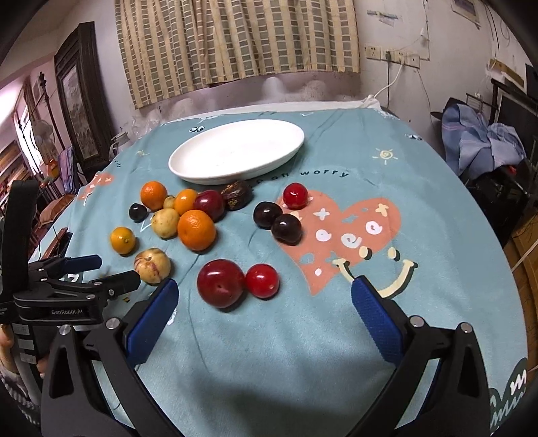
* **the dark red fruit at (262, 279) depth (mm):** 161
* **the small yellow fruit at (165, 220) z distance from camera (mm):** 230
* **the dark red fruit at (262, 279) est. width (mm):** 28
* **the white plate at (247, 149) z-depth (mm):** 390
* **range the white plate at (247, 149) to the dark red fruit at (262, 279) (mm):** 297
